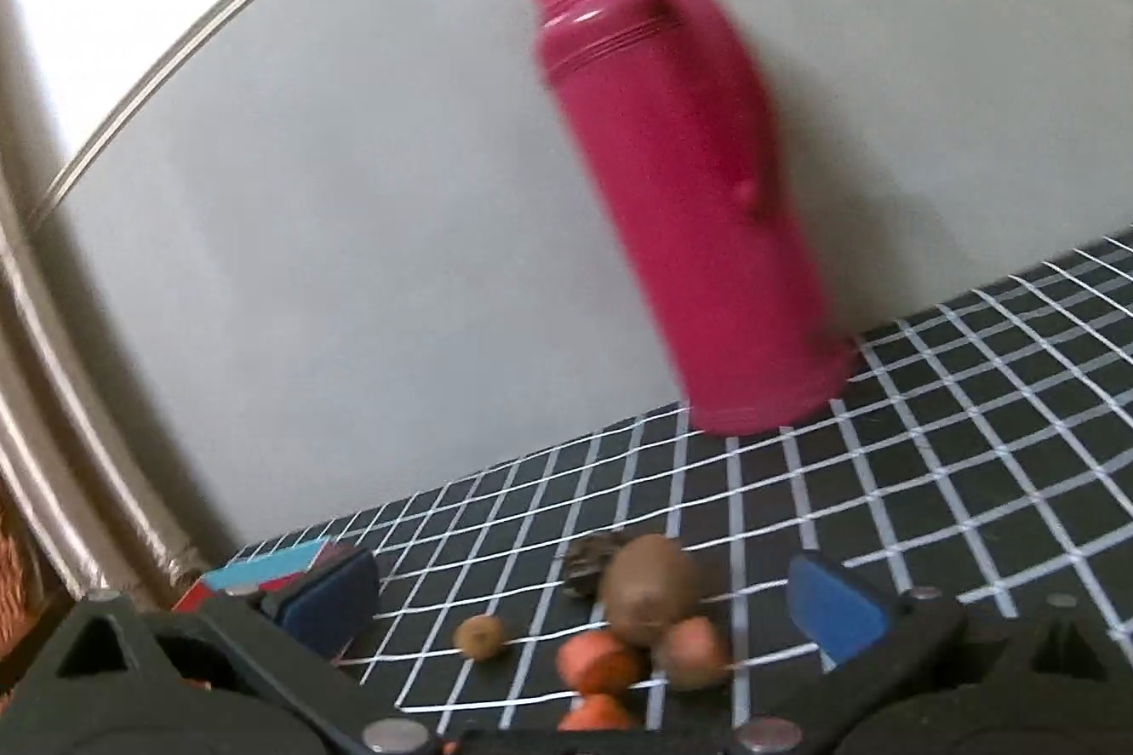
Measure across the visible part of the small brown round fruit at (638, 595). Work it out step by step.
True span ≈ 4.7 cm
Edges: (608, 622), (687, 554)
Span in pixels = √((687 - 608)² + (622 - 554)²) = 104 px
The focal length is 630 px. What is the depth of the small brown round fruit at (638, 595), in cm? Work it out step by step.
Depth = focal length × true span / span in pixels = 630 × 4.7 / 104 = 28.5 cm
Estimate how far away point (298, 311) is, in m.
0.602
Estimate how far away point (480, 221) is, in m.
0.533
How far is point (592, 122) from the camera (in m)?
0.380
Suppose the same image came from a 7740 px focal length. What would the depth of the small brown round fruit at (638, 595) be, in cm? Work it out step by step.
Depth = focal length × true span / span in pixels = 7740 × 4.7 / 104 = 349.8 cm
